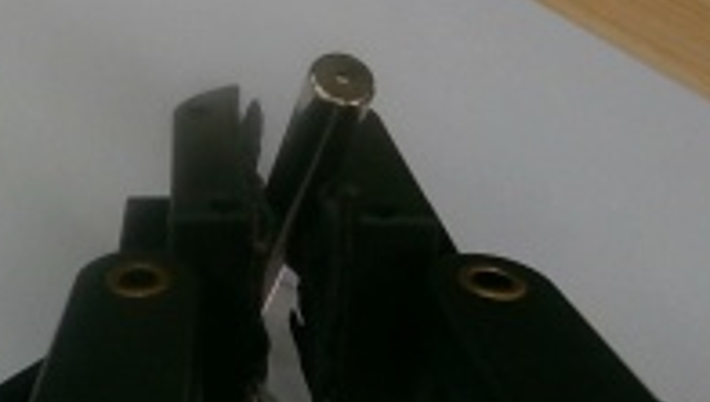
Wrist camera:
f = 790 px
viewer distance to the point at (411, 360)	3 inches
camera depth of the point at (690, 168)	7 inches
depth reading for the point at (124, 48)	6 inches
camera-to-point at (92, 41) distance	6 inches
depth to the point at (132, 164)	5 inches
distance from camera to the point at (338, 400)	3 inches
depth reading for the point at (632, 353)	6 inches
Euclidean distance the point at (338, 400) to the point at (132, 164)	3 inches
